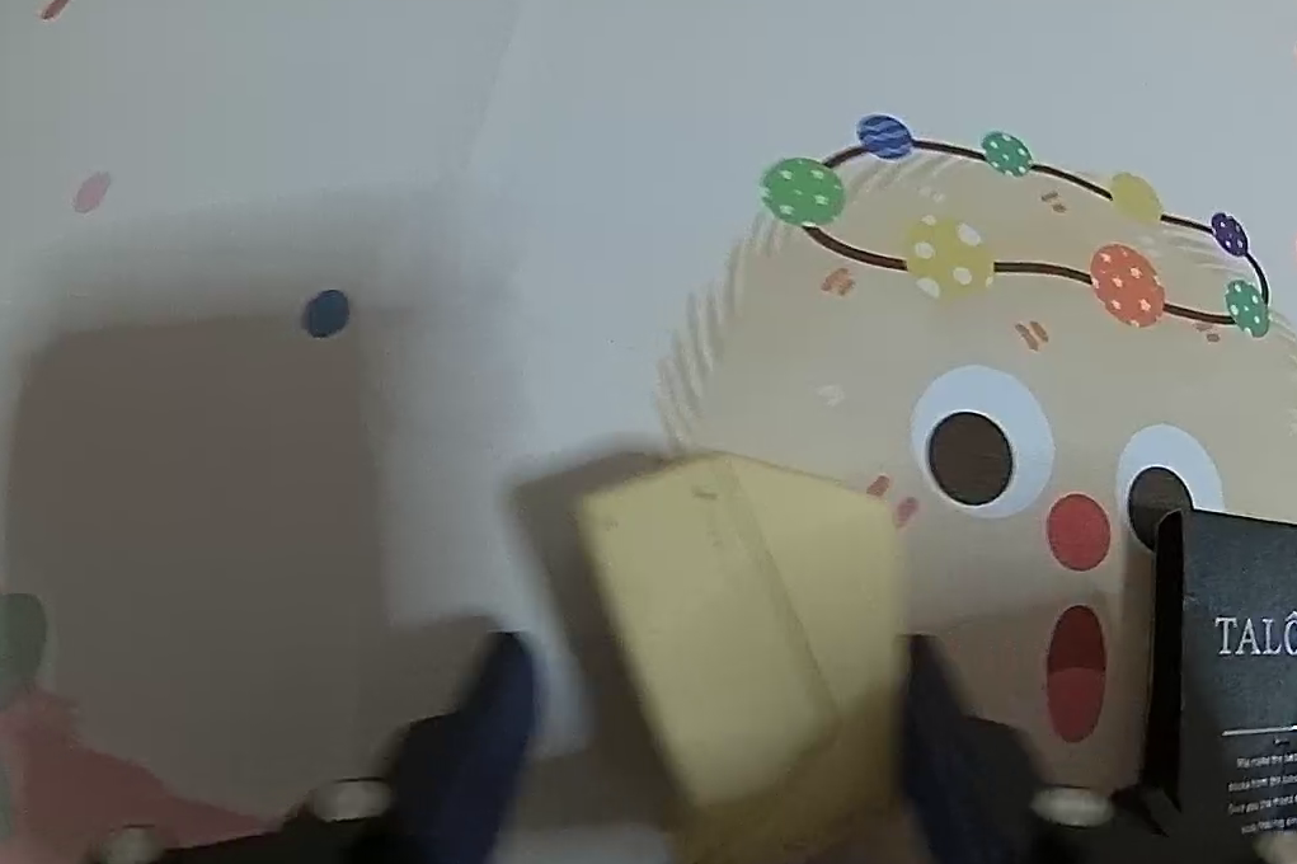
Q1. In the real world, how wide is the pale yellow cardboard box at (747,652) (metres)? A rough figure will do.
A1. I'd put it at 0.04 metres.

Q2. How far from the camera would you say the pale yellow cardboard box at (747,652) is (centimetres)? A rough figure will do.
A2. Depth: 11 centimetres.

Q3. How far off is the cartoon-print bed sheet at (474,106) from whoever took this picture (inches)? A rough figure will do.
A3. 6 inches from the camera.

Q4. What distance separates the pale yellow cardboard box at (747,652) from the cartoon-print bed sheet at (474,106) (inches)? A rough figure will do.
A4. Roughly 5 inches in a straight line.

